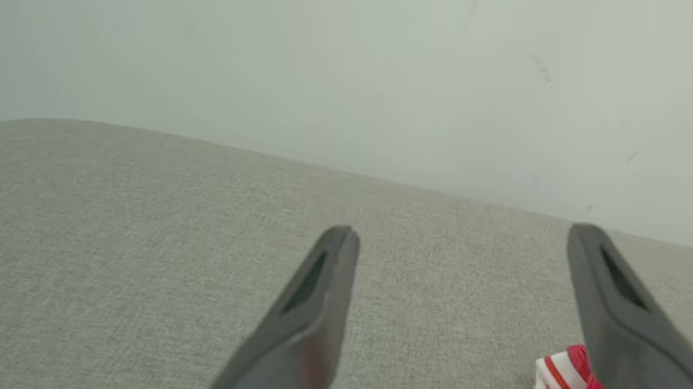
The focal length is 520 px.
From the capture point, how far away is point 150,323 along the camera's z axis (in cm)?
26.0

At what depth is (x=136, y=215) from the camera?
0.34m

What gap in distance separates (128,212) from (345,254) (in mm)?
274

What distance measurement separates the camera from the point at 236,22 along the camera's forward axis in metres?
0.66

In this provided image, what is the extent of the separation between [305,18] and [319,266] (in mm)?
588

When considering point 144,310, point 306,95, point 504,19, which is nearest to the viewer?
point 144,310

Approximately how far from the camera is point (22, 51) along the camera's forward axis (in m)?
0.72

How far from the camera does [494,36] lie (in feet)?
2.00

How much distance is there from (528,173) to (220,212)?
458 millimetres

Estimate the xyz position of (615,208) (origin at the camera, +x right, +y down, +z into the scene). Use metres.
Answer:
(0.376, 0.020, 0.677)

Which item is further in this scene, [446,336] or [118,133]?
[118,133]

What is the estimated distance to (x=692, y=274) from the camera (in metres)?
0.37

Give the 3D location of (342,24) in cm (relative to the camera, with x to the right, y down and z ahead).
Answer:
(-0.2, -20.3, 63.3)

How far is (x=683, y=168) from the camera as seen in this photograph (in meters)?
0.64

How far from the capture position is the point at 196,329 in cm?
25.8

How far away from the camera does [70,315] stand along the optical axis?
26.1 centimetres

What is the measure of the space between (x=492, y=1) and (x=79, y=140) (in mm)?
443

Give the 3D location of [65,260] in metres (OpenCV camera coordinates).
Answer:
(-0.142, 0.034, 0.296)

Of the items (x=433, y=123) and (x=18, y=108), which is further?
(x=18, y=108)

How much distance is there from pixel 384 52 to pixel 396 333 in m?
0.45

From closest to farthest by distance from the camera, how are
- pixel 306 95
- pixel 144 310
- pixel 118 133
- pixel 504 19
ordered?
pixel 144 310 < pixel 118 133 < pixel 504 19 < pixel 306 95

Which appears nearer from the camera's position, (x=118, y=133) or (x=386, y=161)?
(x=118, y=133)

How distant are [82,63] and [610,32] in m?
0.65
